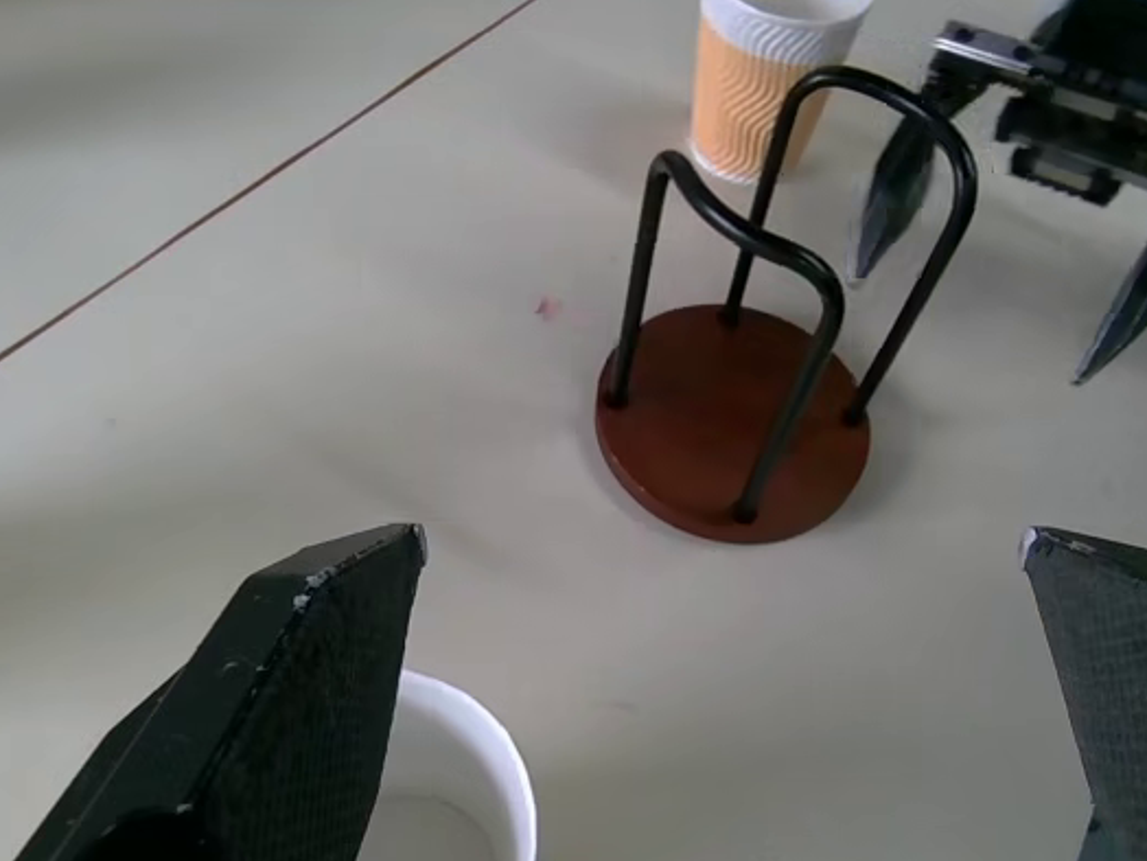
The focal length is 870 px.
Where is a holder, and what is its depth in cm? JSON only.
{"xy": [692, 439], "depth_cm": 31.2}
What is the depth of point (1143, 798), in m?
0.078
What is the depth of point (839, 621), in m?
0.296
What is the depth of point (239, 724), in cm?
6.1
